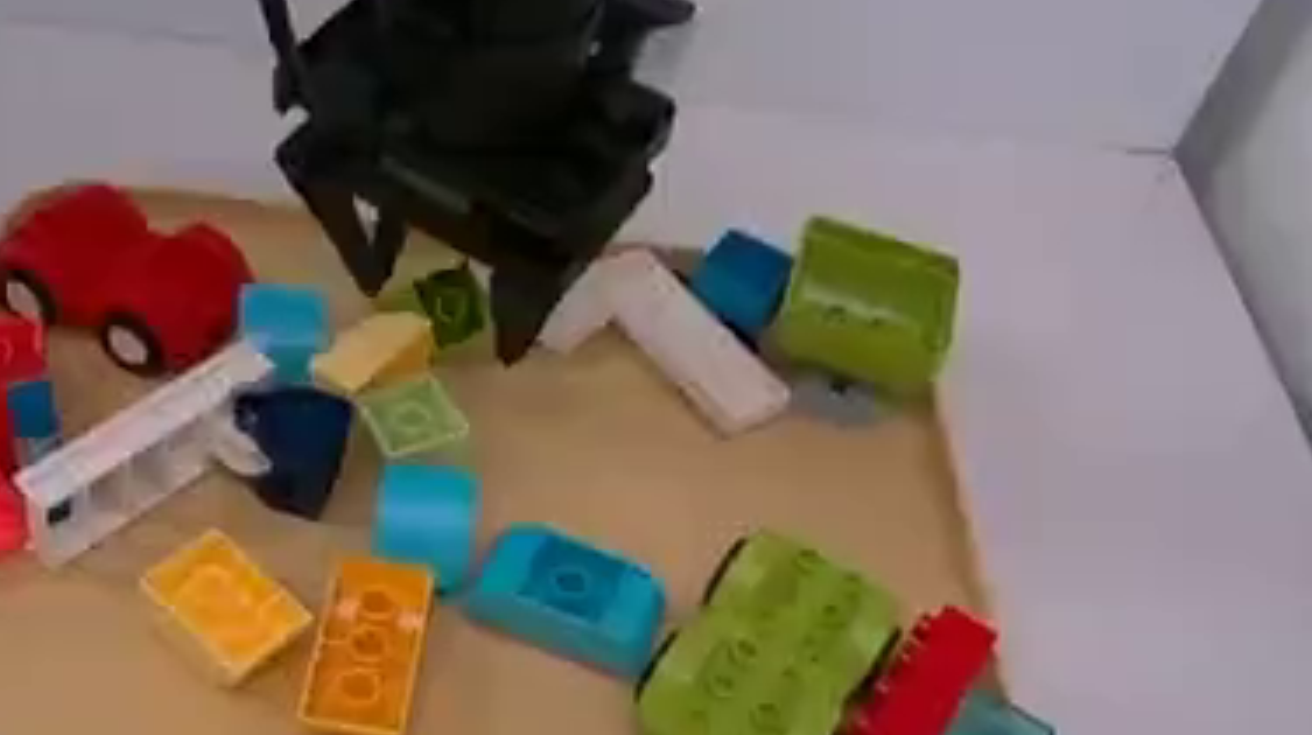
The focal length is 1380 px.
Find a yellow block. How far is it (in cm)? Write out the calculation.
Position in the image: (218, 600)
Edge pixels: (182, 644), (259, 568)
Apparent span = sqrt((259 - 182)^2 + (644 - 568)^2) = 108 px
True span ≈ 3.5 cm
Depth = focal length * true span / apparent span = 1380 * 3.5 / 108 = 44.7 cm
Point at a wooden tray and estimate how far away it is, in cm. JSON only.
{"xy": [29, 659], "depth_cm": 43.6}
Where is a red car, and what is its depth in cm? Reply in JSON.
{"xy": [85, 264], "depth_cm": 51.5}
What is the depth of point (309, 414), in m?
0.471
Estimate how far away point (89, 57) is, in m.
0.656
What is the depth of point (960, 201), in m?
0.660
